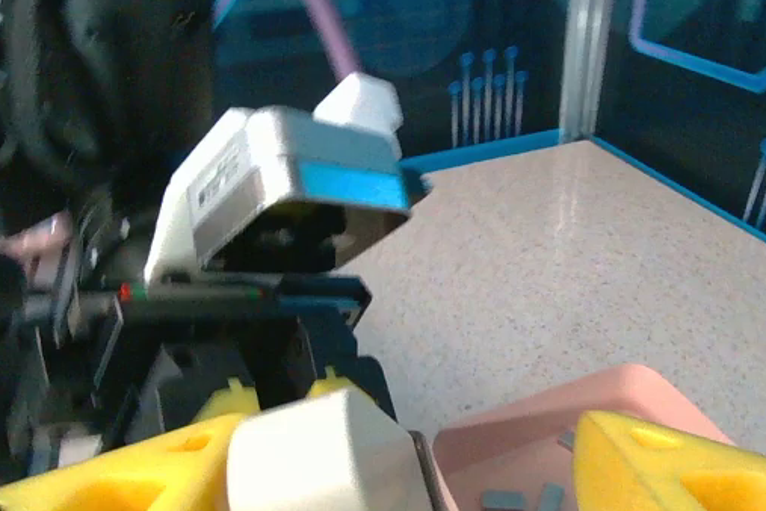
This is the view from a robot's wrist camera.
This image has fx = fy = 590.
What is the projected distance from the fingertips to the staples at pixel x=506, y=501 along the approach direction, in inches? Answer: 7.8in
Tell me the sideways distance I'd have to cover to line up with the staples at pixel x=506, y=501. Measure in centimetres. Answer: 6.1cm to the right
